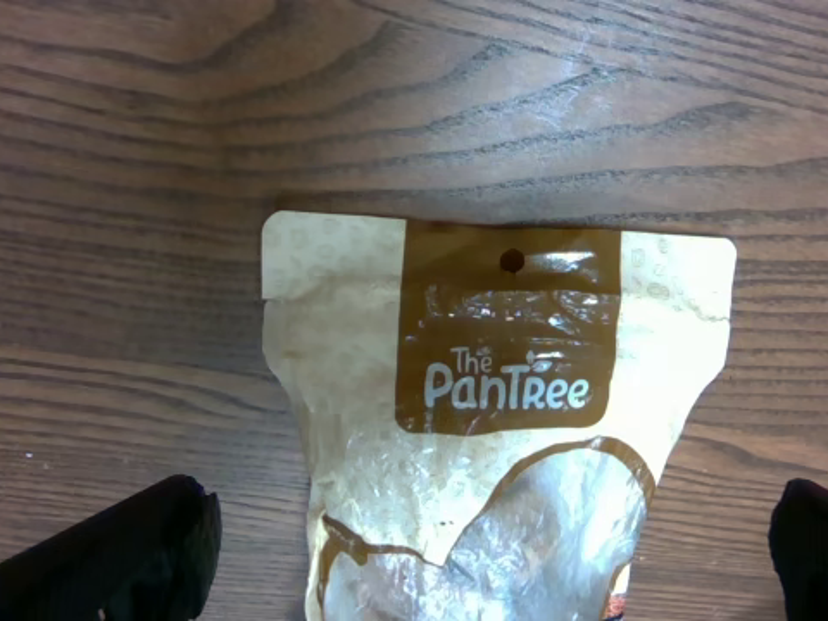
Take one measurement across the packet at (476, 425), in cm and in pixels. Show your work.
Physical size: about 13.3 cm
Edge pixels: (299, 416), (676, 437)
Size in the image = sqrt((676 - 299)^2 + (437 - 416)^2) = 378 px
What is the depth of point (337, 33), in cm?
16.4
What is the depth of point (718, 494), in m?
0.24
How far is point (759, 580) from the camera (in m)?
0.26
